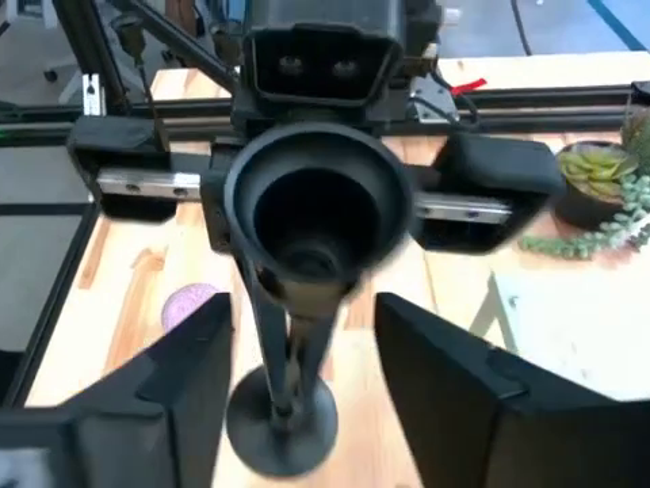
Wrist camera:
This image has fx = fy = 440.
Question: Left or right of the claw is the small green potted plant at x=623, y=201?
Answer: right

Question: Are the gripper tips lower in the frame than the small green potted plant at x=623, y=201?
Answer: yes

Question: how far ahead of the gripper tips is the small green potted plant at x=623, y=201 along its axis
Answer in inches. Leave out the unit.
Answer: 11.8

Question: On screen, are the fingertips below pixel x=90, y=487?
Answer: no

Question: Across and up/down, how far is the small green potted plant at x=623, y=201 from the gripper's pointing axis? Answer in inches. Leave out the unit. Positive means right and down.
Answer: [12.4, 2.0]

